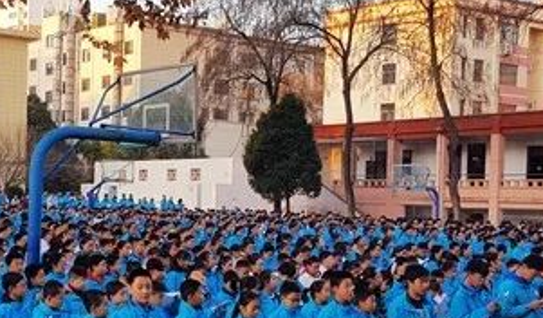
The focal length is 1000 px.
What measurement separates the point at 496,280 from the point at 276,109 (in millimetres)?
27959

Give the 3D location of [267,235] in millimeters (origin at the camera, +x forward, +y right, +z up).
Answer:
(19866, -69, -1520)

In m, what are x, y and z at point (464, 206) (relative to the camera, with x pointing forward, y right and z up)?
(40.65, 7.92, -1.96)

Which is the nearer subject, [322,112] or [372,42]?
[372,42]

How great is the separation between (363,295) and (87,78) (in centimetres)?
6663

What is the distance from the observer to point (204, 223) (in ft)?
76.3

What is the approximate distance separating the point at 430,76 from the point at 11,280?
26557 mm

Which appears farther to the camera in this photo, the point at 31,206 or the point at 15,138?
the point at 15,138

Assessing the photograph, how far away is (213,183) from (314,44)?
11.1m

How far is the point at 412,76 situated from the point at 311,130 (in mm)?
4432

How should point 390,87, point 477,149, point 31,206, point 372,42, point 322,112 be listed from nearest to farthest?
1. point 31,206
2. point 372,42
3. point 477,149
4. point 390,87
5. point 322,112

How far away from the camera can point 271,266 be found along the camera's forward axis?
45.5ft

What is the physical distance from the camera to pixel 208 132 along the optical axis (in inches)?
2168

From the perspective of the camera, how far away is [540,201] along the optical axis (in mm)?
37100

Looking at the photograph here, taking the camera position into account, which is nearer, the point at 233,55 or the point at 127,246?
the point at 127,246

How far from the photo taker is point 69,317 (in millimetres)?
8338

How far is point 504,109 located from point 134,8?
46.6 metres

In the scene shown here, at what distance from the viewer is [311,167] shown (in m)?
38.7

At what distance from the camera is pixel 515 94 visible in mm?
51799

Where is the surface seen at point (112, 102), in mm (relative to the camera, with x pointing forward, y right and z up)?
(19000, -2943, 1052)

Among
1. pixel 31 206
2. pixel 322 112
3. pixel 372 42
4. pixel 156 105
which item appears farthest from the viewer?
pixel 322 112

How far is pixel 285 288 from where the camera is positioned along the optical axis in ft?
28.0

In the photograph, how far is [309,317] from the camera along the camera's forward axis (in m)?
8.52
